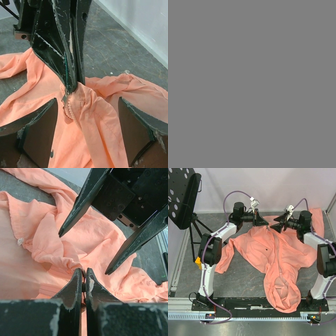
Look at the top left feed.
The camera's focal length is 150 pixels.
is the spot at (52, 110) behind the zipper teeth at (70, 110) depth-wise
no
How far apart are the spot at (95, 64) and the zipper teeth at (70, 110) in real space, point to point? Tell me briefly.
Close to 11.4 inches.
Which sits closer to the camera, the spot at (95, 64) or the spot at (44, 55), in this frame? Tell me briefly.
The spot at (44, 55), it seems.
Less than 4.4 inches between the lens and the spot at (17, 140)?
yes
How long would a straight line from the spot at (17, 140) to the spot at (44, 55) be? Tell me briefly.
Around 5.3 inches.
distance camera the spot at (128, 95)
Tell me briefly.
Its depth is about 14.5 inches.
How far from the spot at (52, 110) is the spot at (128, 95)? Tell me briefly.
Close to 10.8 inches.
